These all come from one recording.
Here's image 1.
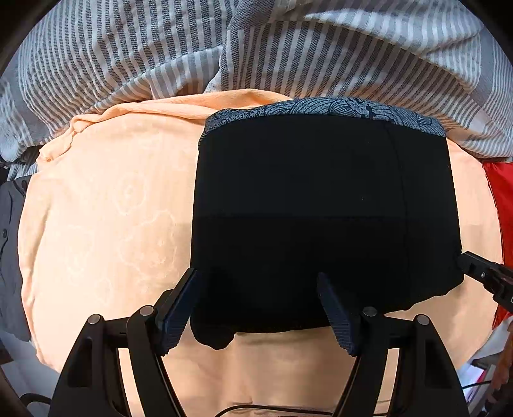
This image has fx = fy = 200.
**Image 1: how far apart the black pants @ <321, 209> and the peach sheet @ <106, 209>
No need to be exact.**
roughly 22 centimetres

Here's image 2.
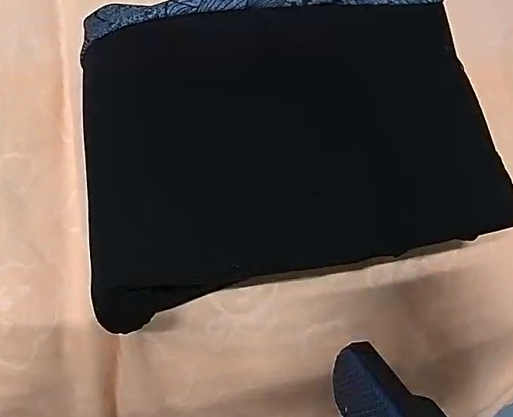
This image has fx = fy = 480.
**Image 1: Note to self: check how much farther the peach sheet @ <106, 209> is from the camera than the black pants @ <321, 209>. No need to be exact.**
roughly 6 centimetres

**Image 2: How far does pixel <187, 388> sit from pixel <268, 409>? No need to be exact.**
roughly 6 centimetres

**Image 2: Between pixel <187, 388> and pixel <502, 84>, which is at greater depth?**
pixel <502, 84>

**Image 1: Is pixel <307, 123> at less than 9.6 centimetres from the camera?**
no

